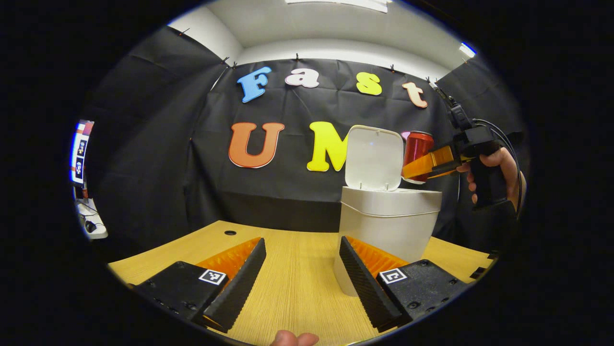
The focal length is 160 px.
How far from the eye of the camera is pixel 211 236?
455 millimetres

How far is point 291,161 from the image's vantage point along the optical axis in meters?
0.74

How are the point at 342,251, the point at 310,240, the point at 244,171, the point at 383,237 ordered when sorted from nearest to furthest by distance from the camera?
the point at 342,251, the point at 383,237, the point at 310,240, the point at 244,171

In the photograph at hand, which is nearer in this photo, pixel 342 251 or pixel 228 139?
pixel 342 251

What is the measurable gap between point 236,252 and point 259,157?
2.259 feet

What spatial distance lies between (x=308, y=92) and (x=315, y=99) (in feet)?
0.24

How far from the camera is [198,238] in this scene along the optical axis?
1.340ft

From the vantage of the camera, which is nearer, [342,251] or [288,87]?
[342,251]

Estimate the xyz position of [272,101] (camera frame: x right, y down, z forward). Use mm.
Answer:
(-186, -484, 770)

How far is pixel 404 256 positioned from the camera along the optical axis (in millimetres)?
203

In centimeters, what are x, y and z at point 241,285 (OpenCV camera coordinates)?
(-4.1, 8.0, 6.8)

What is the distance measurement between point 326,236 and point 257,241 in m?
0.57

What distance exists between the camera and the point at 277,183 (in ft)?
2.40

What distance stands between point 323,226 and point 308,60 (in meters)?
1.22

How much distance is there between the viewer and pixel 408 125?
765 mm

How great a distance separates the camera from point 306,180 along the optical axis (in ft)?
2.42

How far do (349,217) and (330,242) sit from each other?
14.41 inches

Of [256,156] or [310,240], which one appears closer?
[310,240]

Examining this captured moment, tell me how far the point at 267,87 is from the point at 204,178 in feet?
2.31

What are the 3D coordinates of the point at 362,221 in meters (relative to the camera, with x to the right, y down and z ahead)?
(0.087, 0.079, 0.214)

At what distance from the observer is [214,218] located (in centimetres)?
71.7

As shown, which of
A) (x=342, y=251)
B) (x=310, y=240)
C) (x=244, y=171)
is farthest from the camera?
(x=244, y=171)

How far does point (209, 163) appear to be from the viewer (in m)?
0.70
